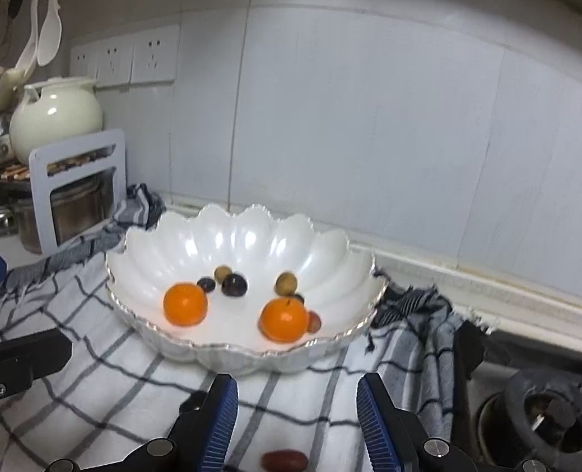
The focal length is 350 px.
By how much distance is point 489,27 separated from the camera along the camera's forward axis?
31.9 cm

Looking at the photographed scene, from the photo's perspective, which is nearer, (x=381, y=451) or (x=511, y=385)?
(x=381, y=451)

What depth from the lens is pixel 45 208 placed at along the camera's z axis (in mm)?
367

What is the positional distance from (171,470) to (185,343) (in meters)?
0.171

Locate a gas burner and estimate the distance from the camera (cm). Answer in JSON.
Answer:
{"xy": [546, 421], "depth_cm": 19.3}

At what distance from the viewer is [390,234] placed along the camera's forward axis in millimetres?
458

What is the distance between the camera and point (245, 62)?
16.93 inches

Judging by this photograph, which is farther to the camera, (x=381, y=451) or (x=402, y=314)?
(x=402, y=314)

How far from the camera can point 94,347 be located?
0.926 ft

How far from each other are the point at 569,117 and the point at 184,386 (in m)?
0.537

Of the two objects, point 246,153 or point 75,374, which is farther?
point 246,153

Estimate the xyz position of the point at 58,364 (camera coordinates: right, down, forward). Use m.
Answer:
(-0.092, 0.046, 0.106)

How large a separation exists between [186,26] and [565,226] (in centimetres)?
60.7

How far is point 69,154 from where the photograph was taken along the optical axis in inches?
15.31

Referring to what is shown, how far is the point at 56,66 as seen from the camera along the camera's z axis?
511 mm

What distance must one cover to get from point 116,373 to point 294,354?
0.538 feet

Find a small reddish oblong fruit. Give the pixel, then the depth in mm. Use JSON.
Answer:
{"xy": [284, 461], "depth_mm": 196}

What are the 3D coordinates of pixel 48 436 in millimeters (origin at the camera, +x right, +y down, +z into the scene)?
(-189, 143, 181)

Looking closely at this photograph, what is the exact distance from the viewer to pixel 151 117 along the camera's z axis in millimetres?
499
